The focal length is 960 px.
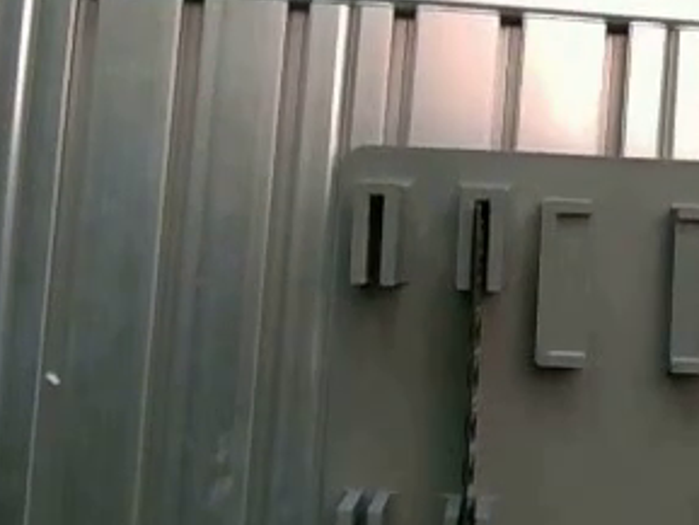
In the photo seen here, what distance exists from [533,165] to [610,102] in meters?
0.04

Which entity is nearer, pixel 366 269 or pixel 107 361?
pixel 366 269

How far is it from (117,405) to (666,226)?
0.21 metres

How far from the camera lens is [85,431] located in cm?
37.4

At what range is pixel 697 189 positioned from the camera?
332mm

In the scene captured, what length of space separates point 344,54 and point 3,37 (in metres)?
0.13

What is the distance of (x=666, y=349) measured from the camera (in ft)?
1.10

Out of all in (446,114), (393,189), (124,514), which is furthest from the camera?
(124,514)

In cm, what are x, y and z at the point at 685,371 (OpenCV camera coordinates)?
(11.7, 3.8, 32.4)

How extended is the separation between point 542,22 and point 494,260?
9.3 centimetres

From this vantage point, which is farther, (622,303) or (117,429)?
(117,429)

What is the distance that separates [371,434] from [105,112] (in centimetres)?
15.4

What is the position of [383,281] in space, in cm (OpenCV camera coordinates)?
(1.2, 0.6, 32.7)

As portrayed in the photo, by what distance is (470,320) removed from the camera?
345 mm

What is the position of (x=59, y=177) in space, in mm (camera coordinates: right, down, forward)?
(-106, -32, 373)

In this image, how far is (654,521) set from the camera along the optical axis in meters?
0.34

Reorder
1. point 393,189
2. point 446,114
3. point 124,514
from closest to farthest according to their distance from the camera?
point 393,189
point 446,114
point 124,514

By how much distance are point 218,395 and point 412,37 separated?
5.91 inches

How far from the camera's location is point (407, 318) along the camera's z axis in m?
0.35

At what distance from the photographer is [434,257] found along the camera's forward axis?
0.35m

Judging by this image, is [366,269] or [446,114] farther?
[446,114]

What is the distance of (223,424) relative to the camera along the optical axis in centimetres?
36.6

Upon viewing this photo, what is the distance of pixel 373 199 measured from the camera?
332mm
